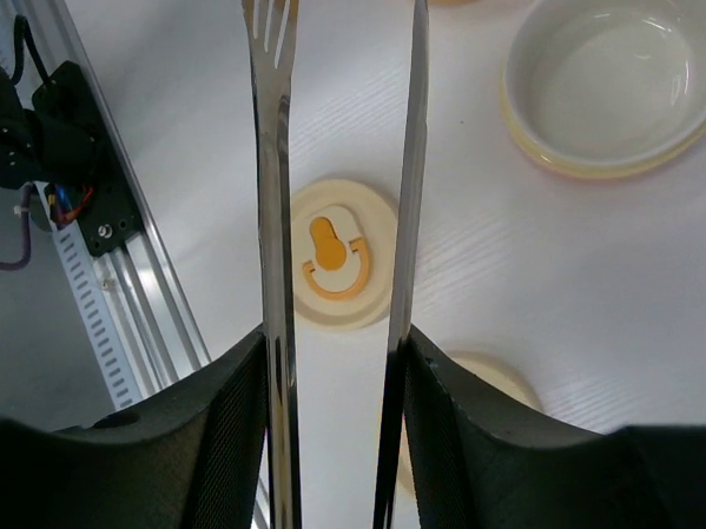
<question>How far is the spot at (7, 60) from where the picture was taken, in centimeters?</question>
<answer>51.2 centimeters</answer>
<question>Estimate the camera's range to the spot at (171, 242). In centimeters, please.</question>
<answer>42.6 centimeters</answer>
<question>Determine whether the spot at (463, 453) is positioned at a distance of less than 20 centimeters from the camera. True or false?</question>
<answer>true</answer>
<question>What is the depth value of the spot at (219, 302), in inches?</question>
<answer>16.0 inches</answer>
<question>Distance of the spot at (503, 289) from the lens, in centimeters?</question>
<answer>31.5 centimeters</answer>
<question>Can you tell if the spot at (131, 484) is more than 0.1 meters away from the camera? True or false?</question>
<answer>false</answer>
